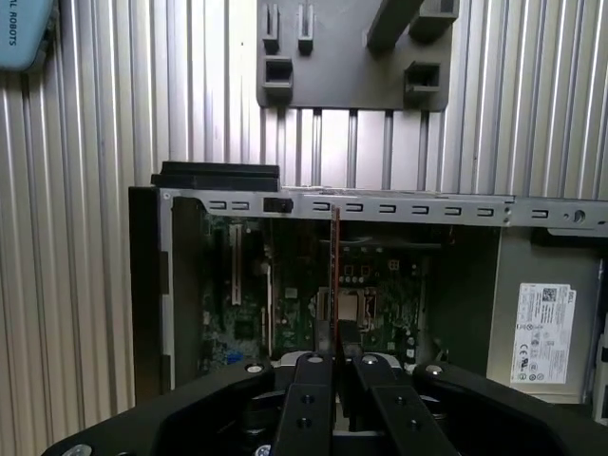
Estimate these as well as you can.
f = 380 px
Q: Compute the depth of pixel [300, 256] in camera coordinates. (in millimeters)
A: 415mm.
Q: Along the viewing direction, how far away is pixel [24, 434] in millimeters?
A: 452mm.
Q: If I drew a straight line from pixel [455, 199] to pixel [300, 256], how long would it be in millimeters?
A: 199mm.
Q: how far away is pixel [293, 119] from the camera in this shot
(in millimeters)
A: 407mm.
